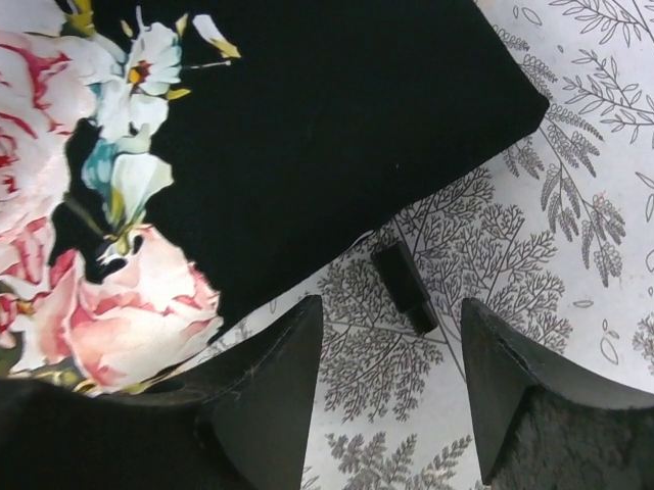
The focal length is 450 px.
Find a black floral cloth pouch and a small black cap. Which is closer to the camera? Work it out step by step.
Black floral cloth pouch: pixel (293, 123), depth ≈ 13.5 cm
Small black cap: pixel (403, 288), depth ≈ 15.6 cm
Compare the depths: 13.5 < 15.6
Closer to the camera: black floral cloth pouch
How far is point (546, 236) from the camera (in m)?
0.167
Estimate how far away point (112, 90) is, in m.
0.134
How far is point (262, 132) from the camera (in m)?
0.134
